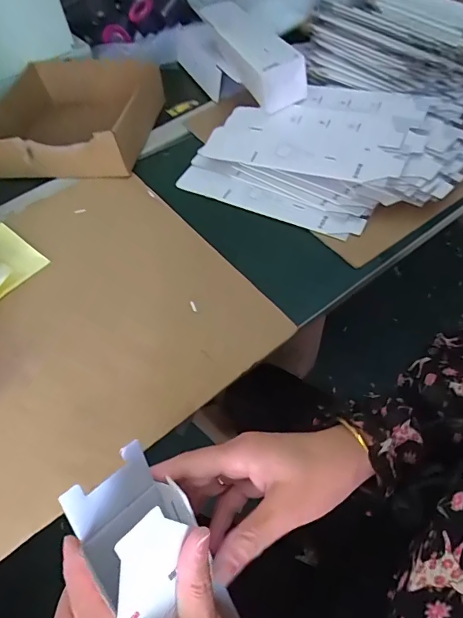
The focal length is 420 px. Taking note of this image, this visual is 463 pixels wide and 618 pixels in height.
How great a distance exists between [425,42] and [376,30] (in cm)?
7.9

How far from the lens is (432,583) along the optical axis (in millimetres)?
238

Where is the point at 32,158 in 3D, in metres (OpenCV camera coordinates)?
(-0.298, -0.225, 0.628)

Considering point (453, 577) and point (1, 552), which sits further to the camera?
point (1, 552)

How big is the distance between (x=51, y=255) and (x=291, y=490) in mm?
450

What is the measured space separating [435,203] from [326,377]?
0.733 metres

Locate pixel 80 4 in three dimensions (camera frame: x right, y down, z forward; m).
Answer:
(-0.294, -0.592, 0.822)

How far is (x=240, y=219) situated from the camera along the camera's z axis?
0.597 metres

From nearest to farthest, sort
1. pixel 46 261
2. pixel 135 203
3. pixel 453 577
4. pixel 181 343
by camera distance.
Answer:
pixel 453 577 < pixel 181 343 < pixel 46 261 < pixel 135 203

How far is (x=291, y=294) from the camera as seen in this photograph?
59.3 cm

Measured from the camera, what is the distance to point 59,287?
544 mm

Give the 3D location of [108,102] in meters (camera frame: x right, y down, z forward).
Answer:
(-0.213, -0.358, 0.729)

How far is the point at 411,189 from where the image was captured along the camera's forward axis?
1.733ft

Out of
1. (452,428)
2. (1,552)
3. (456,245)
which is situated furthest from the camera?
(456,245)

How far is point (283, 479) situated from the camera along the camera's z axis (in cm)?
28.5

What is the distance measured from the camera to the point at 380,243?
61.1 centimetres

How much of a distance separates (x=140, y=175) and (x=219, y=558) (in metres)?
0.545

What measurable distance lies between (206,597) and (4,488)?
26.1 cm

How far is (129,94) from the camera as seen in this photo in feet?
2.259

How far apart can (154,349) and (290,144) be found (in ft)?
1.105

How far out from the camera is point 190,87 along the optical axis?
2.671ft

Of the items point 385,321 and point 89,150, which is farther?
point 385,321

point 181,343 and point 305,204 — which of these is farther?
point 305,204
